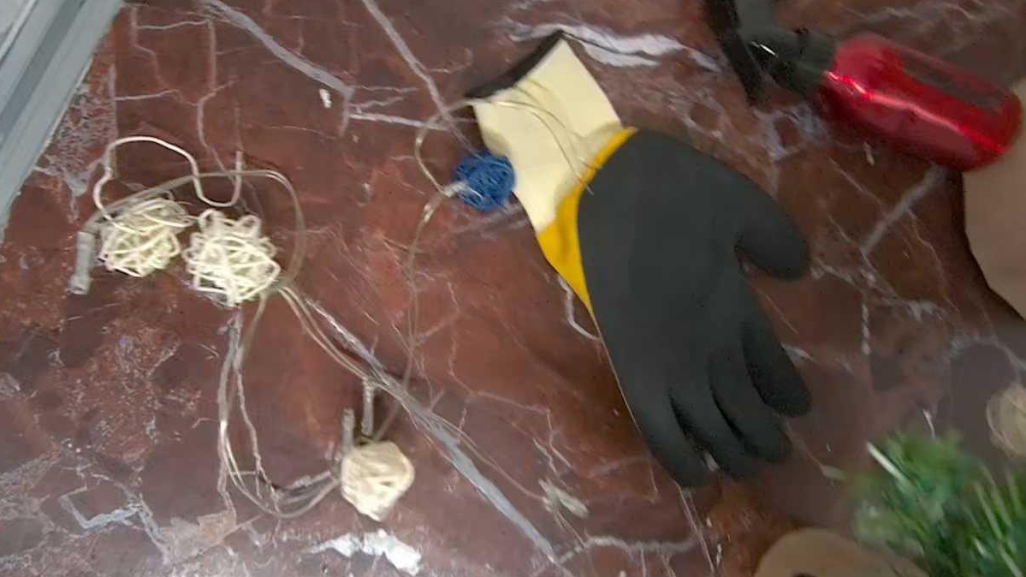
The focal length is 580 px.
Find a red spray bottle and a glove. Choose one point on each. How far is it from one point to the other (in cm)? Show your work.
Red spray bottle: at (877, 85), depth ~ 31.3 cm
Glove: at (643, 217), depth ~ 29.2 cm
Difference across the image ~ 15.0 cm
Depth difference = 31.3 - 29.2 = 2.1 cm
Total distance = sqrt(difference across the image**2 + depth difference**2) = sqrt(15.0**2 + 2.1**2) = 15.1 cm
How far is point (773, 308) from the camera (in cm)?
34.1
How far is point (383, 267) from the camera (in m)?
0.292
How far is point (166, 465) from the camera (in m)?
0.269
